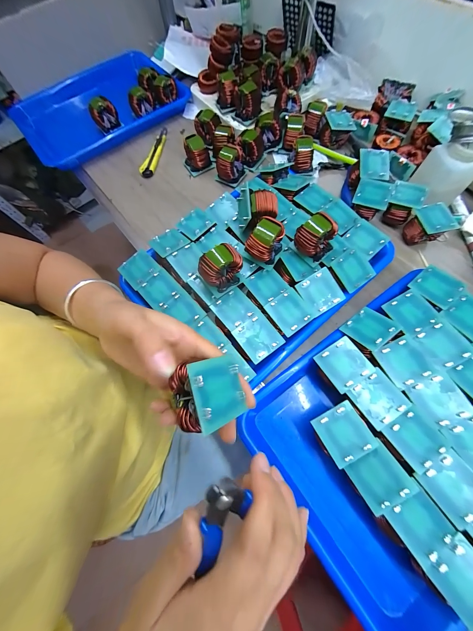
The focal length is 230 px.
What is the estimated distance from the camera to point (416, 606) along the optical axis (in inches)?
8.23

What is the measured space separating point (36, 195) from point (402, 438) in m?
1.774

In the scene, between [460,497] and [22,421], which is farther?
[460,497]

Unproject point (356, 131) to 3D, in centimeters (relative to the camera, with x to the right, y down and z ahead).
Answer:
(22.5, -34.5, 43.4)

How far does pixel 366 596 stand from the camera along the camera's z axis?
21.0cm

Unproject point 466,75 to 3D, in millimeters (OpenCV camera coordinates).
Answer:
(382, -398, 384)

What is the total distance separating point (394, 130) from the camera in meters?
0.424

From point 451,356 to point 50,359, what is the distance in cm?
39.5

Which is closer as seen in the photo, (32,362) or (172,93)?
(32,362)

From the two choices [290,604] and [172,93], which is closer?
[172,93]

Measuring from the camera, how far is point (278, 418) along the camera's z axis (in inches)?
10.53

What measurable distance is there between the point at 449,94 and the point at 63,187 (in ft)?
5.392

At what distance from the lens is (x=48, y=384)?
0.187 m

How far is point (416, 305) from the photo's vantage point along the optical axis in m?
0.271

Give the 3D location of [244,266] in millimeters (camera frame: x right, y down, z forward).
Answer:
(10, -65, 305)

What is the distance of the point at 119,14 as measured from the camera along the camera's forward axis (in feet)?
1.789

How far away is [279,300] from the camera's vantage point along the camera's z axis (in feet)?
0.926

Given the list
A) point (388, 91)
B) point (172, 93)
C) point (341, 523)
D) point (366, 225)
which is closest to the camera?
point (341, 523)

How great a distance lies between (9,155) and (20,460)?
5.980 feet

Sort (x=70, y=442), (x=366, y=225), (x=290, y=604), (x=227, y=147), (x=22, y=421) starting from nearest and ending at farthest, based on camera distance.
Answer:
1. (x=22, y=421)
2. (x=70, y=442)
3. (x=366, y=225)
4. (x=227, y=147)
5. (x=290, y=604)

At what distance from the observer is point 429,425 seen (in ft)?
0.750

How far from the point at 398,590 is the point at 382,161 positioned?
0.524 m
